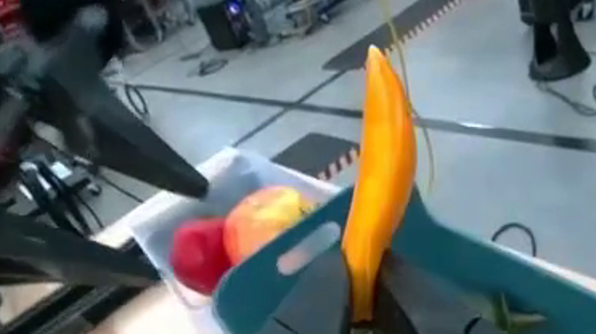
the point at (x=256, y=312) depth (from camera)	0.31 meters
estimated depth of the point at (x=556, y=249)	1.42 meters
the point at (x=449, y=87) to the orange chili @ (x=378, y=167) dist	2.61 meters
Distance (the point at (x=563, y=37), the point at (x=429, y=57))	0.91 meters
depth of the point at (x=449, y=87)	2.57 meters
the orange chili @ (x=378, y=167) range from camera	0.10 meters
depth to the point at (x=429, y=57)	3.04 meters
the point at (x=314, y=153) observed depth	2.52 meters
